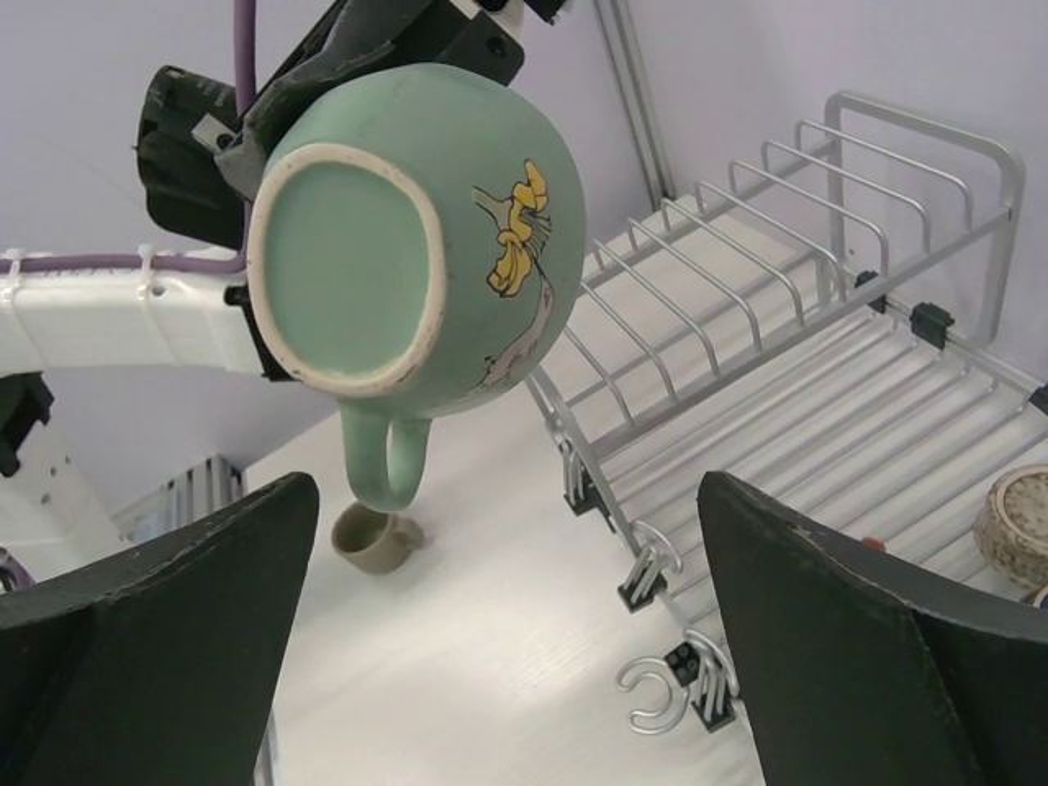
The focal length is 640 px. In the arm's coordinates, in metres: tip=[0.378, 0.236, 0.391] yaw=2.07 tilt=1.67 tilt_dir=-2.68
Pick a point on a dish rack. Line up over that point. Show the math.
Dish rack: at (714, 372)
Where the gripper would land: below the image
Offset right in the image ≈ 0.067 m
Offset up in the image ≈ 0.186 m
Image right, in the arm's axes = (cos(yaw), sin(yaw)) = (cos(2.07), sin(2.07)) = (-0.479, 0.878)
Image up, in the arm's axes = (-sin(yaw), cos(yaw)) = (-0.878, -0.479)
Move = offset right · image right + offset up · image up = 0.067 · (-0.479, 0.878) + 0.186 · (-0.878, -0.479) = (-0.195, -0.030) m
Goal = tip + move = (0.378, 0.236) + (-0.195, -0.030) = (0.183, 0.206) m
Length of the move = √((-0.195)² + (-0.030)²) = 0.197 m
Lined up to begin with (within 0.02 m)? 0.197 ≥ 0.02, so no
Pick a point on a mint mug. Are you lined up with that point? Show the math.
Mint mug: at (416, 241)
Where the gripper would land: below the image
Offset right in the image ≈ 0.003 m
Offset up in the image ≈ 0.016 m
Image right, in the arm's axes = (cos(yaw), sin(yaw)) = (cos(2.07), sin(2.07)) = (-0.479, 0.878)
Image up, in the arm's axes = (-sin(yaw), cos(yaw)) = (-0.878, -0.479)
Move = offset right · image right + offset up · image up = 0.003 · (-0.479, 0.878) + 0.016 · (-0.878, -0.479) = (-0.015, -0.005) m
Goal = tip + move = (0.378, 0.236) + (-0.015, -0.005) = (0.363, 0.231) m
Length of the move = √((-0.015)² + (-0.005)²) = 0.016 m
Lined up (within 0.02 m)? 0.016 < 0.02, so yes
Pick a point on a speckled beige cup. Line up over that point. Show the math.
Speckled beige cup: at (1012, 516)
Where the gripper would land: below the image
Offset right in the image ≈ 0.220 m
Offset up in the image ≈ 0.134 m
Image right, in the arm's axes = (cos(yaw), sin(yaw)) = (cos(2.07), sin(2.07)) = (-0.479, 0.878)
Image up, in the arm's axes = (-sin(yaw), cos(yaw)) = (-0.878, -0.479)
Move = offset right · image right + offset up · image up = 0.220 · (-0.479, 0.878) + 0.134 · (-0.878, -0.479) = (-0.223, 0.129) m
Goal = tip + move = (0.378, 0.236) + (-0.223, 0.129) = (0.155, 0.365) m
Length of the move = √((-0.223)² + 0.129²) = 0.258 m
Lined up to begin with (within 0.02 m)? 0.258 ≥ 0.02, so no
